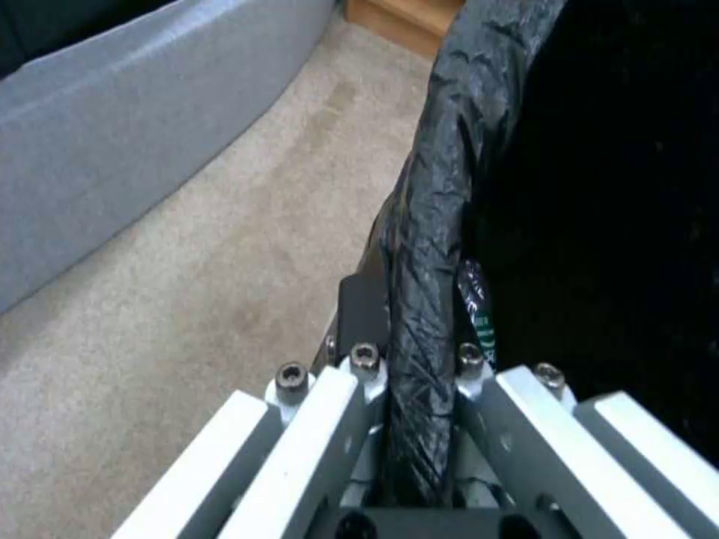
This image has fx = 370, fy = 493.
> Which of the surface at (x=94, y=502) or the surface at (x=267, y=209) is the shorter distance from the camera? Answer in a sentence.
It looks like the surface at (x=94, y=502) is nearer.
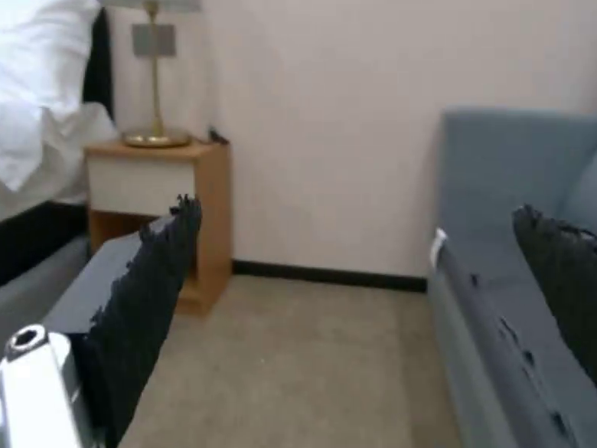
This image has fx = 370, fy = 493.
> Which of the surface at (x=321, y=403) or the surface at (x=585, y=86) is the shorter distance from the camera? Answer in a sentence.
It looks like the surface at (x=321, y=403) is nearer.
